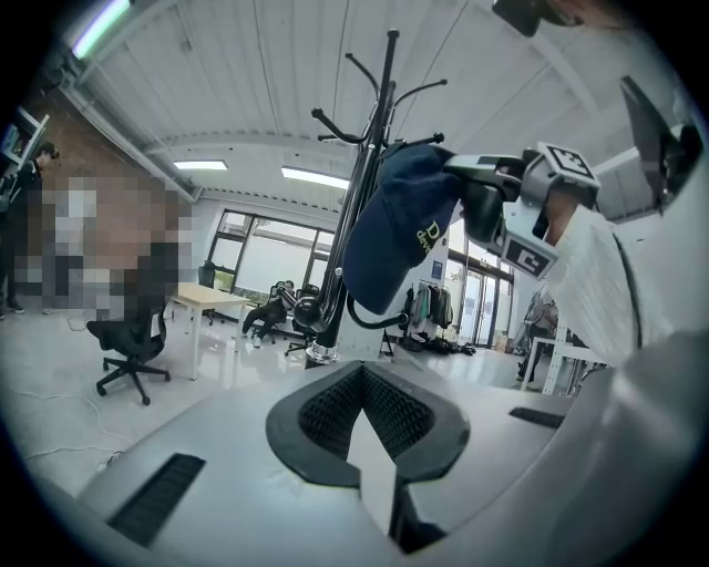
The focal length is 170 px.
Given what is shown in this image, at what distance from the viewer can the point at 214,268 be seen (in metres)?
2.883

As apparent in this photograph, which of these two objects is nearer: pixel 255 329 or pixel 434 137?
pixel 434 137

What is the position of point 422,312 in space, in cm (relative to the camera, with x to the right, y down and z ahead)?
(136.2, 62.9, 329.1)

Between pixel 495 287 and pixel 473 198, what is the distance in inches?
234.81

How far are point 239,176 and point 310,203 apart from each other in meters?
1.603

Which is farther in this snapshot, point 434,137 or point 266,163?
point 266,163

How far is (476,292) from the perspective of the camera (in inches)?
165.14

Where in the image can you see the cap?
(399,234)

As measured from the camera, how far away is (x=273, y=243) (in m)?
3.645

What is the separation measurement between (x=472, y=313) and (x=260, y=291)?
18.086ft

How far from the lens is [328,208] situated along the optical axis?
11.592 ft

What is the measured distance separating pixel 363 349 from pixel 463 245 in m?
3.857

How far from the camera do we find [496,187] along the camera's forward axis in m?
0.143

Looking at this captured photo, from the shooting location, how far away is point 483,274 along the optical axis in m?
4.296

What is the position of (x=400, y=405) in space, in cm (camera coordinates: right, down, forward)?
(2.1, 6.1, 7.0)

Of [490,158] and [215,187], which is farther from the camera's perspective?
[215,187]

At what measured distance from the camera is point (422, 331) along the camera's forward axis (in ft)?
11.061

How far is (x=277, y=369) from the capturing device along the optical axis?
189.8 cm
